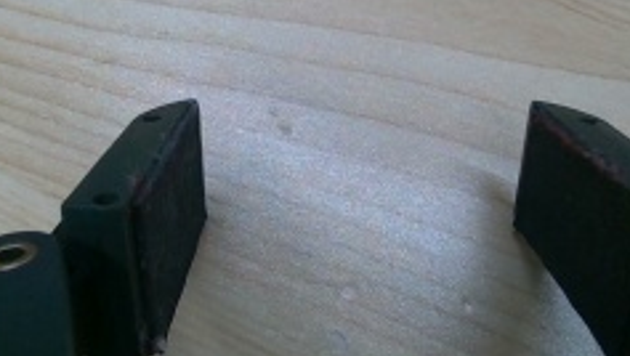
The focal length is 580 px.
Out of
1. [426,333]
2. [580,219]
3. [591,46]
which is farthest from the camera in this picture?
[591,46]

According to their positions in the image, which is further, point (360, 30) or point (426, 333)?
point (360, 30)

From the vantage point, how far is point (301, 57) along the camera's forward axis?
12.3 centimetres

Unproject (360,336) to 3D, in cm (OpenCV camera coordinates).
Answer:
(0.8, 2.6, 9.9)

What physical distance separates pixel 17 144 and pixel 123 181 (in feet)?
0.189

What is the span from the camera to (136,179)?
0.070 m

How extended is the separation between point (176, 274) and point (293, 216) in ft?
0.102

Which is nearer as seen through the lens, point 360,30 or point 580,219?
point 580,219

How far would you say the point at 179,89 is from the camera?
11.9 cm

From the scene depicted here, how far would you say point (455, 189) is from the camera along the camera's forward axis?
0.363 ft

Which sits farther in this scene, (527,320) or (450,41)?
(450,41)

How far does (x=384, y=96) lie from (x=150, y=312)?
2.64 inches

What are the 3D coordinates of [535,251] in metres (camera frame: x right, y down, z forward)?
(0.039, 0.013, 0.103)

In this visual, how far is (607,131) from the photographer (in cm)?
8.0

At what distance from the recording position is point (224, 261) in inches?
4.11

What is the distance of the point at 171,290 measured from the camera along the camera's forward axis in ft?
0.259

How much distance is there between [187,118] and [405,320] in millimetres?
50

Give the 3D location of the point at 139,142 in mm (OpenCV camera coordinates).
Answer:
(-24, -5, 79)

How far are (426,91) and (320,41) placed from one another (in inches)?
1.01

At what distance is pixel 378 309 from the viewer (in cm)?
10.1

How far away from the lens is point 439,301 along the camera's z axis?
0.102 meters

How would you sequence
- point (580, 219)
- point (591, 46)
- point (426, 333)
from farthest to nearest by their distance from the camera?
1. point (591, 46)
2. point (426, 333)
3. point (580, 219)
